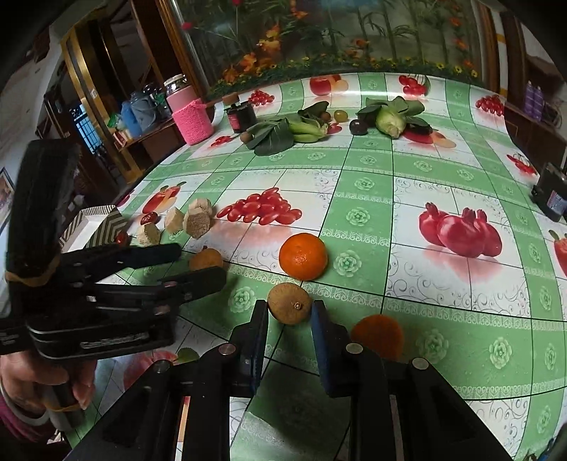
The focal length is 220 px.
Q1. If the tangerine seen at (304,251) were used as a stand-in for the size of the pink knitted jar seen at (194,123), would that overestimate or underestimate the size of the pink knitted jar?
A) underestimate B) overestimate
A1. A

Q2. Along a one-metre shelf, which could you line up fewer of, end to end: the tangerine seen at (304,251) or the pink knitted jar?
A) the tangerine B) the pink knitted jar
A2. B

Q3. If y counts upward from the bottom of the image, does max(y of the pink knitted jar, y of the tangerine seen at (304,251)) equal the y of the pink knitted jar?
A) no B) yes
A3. B

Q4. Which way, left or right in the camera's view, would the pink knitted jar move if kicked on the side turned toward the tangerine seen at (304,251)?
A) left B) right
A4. A

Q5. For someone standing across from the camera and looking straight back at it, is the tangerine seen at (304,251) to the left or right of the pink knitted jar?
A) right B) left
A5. B

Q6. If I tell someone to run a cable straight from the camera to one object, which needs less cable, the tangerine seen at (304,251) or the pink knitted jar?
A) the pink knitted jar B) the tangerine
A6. B

